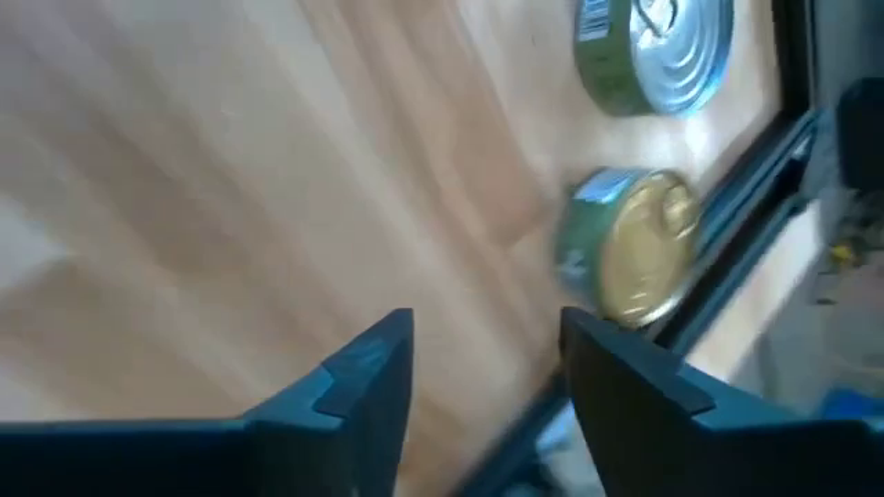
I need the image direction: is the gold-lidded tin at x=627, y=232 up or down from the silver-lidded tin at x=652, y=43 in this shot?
Down

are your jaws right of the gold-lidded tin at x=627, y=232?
No

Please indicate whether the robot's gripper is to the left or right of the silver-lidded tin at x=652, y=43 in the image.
Left

